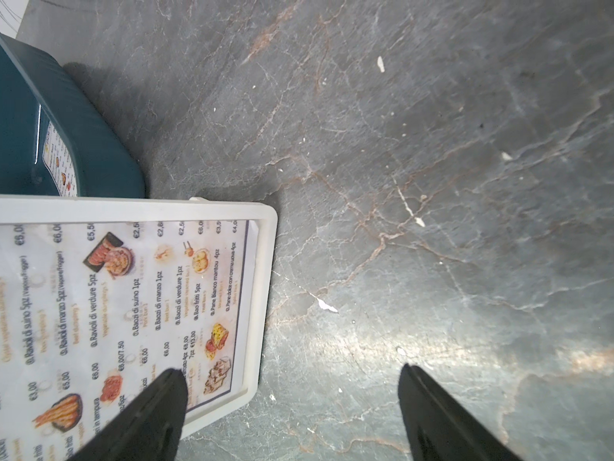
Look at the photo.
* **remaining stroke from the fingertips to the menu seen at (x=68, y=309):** 37 millimeters.
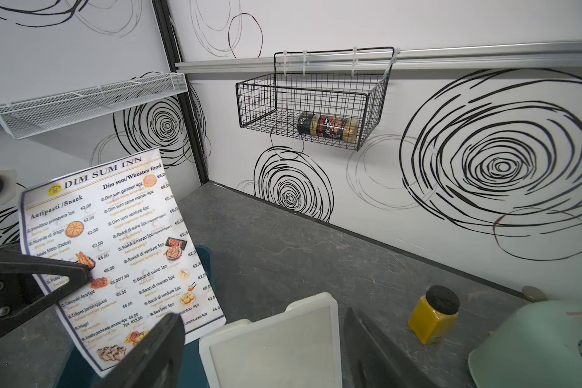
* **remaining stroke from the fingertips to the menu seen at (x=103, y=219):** 118 millimeters.
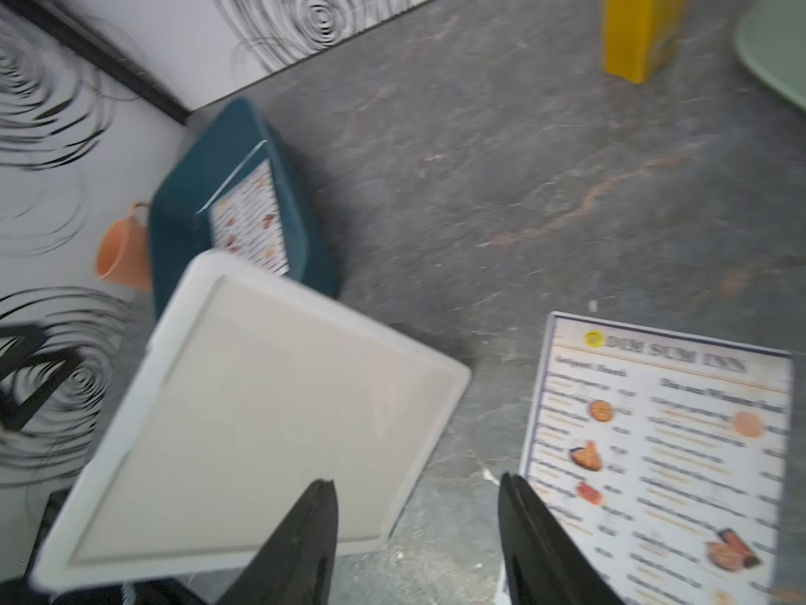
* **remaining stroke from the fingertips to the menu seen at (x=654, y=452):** 100 millimeters.
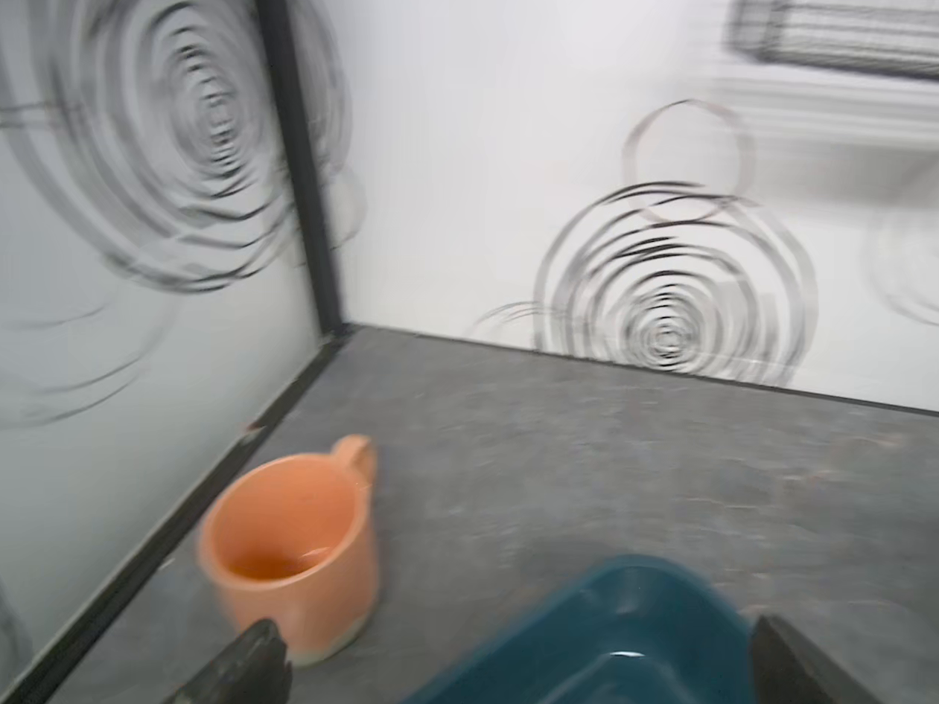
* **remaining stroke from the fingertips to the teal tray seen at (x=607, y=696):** 119 millimeters.
